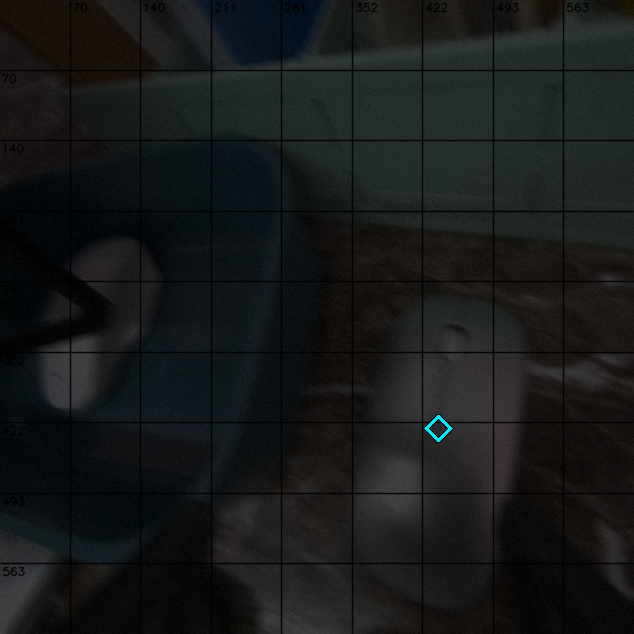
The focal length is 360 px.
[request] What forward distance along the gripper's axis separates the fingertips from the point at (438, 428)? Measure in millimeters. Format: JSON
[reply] {"value_mm": 39}
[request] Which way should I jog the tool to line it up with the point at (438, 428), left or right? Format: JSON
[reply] {"value": "right"}
